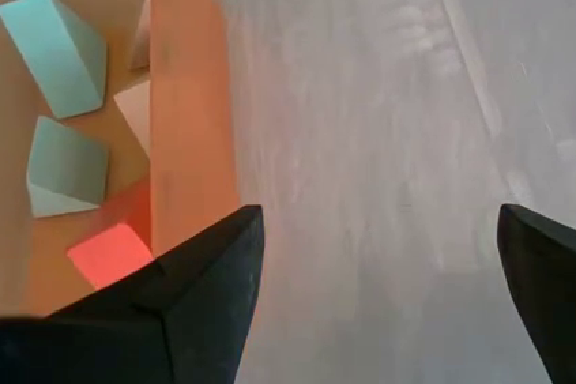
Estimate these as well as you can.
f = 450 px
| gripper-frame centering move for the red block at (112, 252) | 9 centimetres left, then 4 centimetres down |
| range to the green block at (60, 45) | 21 centimetres |
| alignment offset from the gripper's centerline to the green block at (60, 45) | 14 centimetres left, then 3 centimetres up |
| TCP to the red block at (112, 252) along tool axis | 5 centimetres |
